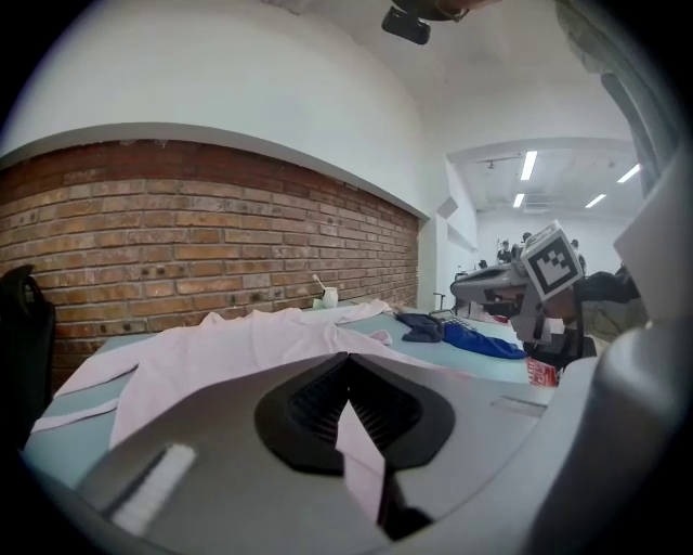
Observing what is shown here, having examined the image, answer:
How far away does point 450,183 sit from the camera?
1.369m

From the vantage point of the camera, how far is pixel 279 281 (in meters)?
0.671

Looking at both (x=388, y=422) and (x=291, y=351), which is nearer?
(x=388, y=422)

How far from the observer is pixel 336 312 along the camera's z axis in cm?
67.7

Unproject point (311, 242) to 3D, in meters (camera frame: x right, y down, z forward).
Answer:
(-0.165, -0.160, 0.766)

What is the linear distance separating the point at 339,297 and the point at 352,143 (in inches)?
33.01

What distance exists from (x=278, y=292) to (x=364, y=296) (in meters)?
0.561

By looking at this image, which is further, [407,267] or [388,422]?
[407,267]

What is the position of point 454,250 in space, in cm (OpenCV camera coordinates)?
(208.1, -47.2, 277.8)

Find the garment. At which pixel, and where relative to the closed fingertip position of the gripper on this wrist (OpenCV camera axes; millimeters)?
(238,340), offset (-308, 130, 283)

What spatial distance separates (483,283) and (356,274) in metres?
0.808

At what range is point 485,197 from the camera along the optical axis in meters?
3.514

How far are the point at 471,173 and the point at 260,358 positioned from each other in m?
4.625

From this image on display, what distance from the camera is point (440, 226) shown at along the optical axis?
1.516 m

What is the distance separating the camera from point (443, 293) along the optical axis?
63.22 inches

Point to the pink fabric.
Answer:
(358, 444)

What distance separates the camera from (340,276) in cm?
90.1

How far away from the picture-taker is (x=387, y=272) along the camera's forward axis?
1.212m

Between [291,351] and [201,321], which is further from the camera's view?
[201,321]
